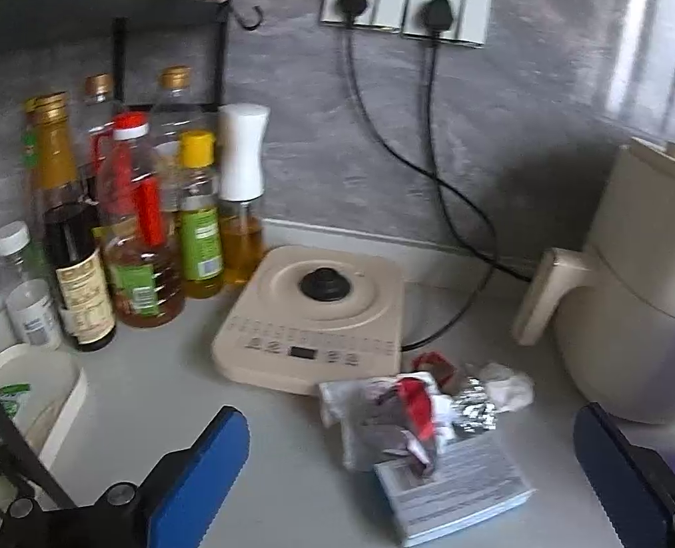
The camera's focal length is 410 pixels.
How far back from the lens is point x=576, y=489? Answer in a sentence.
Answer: The distance between the lens and point x=576, y=489 is 26.3 centimetres.
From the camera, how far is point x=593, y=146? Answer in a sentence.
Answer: The photo places point x=593, y=146 at a depth of 40.4 centimetres.
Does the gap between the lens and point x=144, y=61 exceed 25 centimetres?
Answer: yes
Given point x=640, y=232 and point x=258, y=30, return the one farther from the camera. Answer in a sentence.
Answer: Between point x=258, y=30 and point x=640, y=232, the one that lies farther from the camera is point x=258, y=30.
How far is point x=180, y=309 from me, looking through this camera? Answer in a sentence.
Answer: From where the picture was taken, point x=180, y=309 is about 43.4 centimetres away.
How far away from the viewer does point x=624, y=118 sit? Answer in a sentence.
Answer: Point x=624, y=118 is at a depth of 37.6 centimetres.
